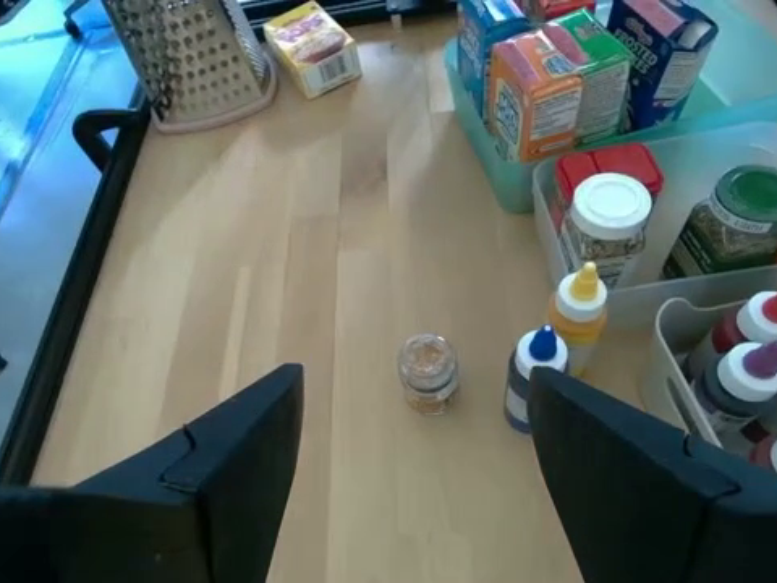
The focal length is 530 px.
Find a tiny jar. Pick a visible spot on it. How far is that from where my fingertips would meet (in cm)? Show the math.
Where the fingertips would meet: at (414, 388), depth ≈ 11.0 cm
Tiny jar: at (428, 361), depth ≈ 34.1 cm
Forward = object depth - fingertip depth = 34.1 - 11.0 = 23.1 cm
Right of the fingertips ≈ 3.0 cm
Down from the fingertips ≈ 2.3 cm
Straight-line distance = √(forward² + right² + down²) = √(23.1² + 3.0² + 2.3²) = 23.4 cm
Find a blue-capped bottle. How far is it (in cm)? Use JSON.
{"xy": [539, 350], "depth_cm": 28.3}
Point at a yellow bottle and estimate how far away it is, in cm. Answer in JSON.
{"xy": [578, 298], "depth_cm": 30.2}
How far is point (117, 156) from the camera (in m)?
0.583
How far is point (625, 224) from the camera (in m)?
0.309
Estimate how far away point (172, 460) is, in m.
0.065
